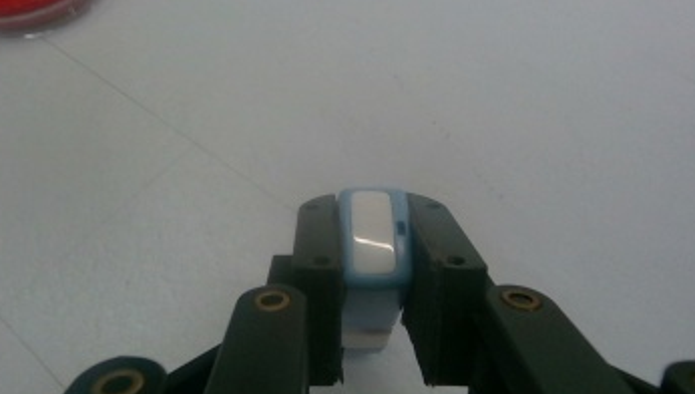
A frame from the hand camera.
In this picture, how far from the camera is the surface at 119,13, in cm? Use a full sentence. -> Seen from the camera, the surface at 119,13 lies at a depth of 22.8 centimeters.
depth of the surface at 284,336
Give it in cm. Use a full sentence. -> The distance from the camera to the surface at 284,336 is 6.2 centimeters.
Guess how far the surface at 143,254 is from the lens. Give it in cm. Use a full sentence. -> In this image, the depth of the surface at 143,254 is roughly 15.5 centimeters.
